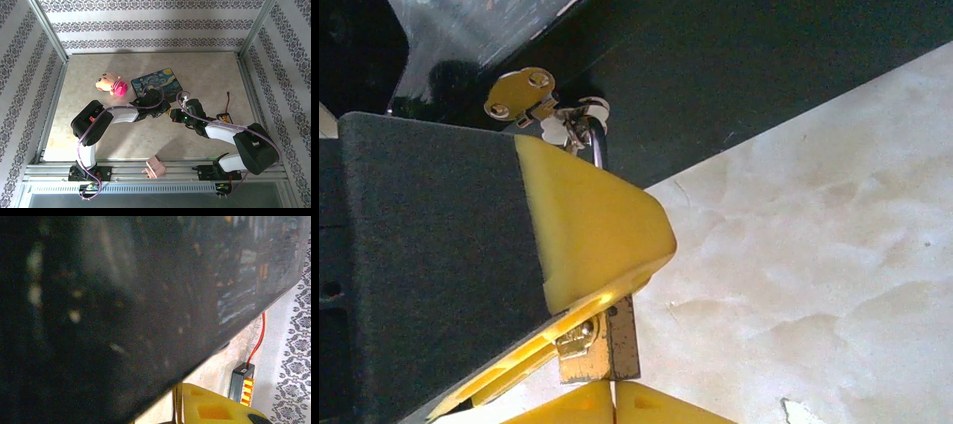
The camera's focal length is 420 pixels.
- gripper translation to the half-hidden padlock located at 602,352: left by 2 mm, up by 12 mm, forward by 2 mm
